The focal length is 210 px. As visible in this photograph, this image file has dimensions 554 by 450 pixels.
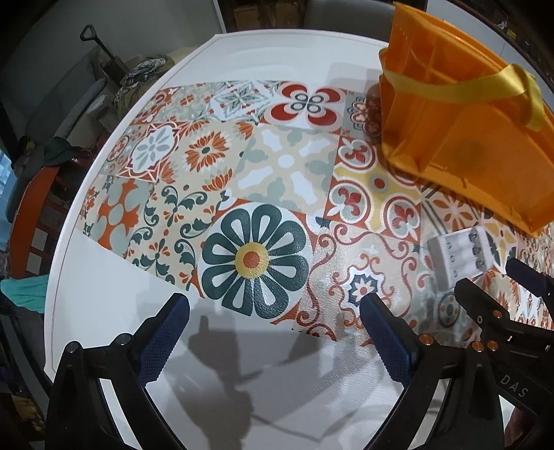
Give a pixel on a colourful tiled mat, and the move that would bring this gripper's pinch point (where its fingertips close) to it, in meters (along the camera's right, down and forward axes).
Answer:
[277, 166], offset (0.003, -0.101, 0.066)

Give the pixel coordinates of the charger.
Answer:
(461,254)

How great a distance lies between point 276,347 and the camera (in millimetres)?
148

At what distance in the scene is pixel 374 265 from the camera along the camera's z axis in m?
0.157

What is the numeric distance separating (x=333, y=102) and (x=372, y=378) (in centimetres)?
29.4

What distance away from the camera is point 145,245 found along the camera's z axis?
0.618 ft

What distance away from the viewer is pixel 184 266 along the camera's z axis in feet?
0.580

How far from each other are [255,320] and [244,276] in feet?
0.117

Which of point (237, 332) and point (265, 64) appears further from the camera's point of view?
point (265, 64)

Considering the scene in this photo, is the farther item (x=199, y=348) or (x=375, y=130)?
(x=375, y=130)

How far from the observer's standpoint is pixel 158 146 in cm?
23.3

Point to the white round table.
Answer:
[242,45]

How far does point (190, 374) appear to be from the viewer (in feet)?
0.479

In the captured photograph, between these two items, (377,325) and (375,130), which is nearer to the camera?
(377,325)

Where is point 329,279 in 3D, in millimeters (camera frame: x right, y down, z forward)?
(42, 34, 159)

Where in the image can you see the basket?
(461, 138)

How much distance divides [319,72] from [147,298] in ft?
1.212

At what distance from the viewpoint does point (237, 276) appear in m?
0.168

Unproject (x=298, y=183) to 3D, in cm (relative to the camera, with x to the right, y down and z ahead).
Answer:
(2.2, -4.7, 18.8)

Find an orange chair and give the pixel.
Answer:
(31, 215)

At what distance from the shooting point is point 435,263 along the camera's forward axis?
0.145 meters

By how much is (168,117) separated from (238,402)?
0.358 m
